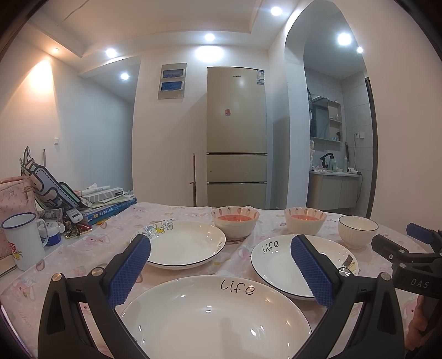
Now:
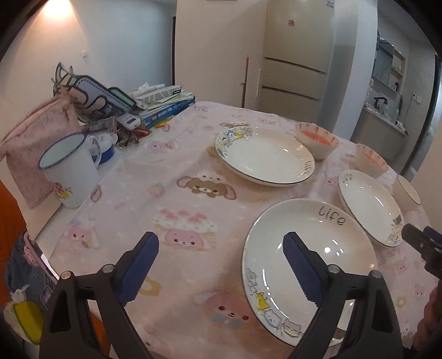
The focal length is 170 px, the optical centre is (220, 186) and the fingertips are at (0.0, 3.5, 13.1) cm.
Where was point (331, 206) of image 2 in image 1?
[234, 279]
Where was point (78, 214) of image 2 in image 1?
[24, 275]
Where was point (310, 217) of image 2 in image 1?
[209, 293]
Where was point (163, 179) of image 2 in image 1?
[87, 264]
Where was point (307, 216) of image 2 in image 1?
[206, 293]
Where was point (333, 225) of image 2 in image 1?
[241, 296]
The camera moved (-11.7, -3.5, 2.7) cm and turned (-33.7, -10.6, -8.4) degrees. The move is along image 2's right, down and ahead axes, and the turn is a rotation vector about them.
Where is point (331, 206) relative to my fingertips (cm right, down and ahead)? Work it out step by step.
In image 1: (234, 279)
Lens distortion: too large to triangulate
Estimated depth ≈ 22.0 cm
Right of the camera ≈ 17.0 cm
Down from the camera ≈ 3.2 cm
Offset = (right, down, depth) − fingertips = (17.0, 3.2, 22.0) − (0.0, 3.5, 13.1) = (17.0, -0.3, 8.9) cm
If I closed now, would that point be between the fingertips? no
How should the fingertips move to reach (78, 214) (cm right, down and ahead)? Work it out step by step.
In image 1: (24, 275)
Lens distortion: too large to triangulate
Estimated depth ≈ 20.6 cm
Right of the camera ≈ -23.8 cm
Down from the camera ≈ 4.8 cm
Offset = (right, down, depth) − fingertips = (-23.8, 4.8, 20.6) − (0.0, 3.5, 13.1) = (-23.8, 1.3, 7.5) cm
If I closed now, would that point be between the fingertips? no
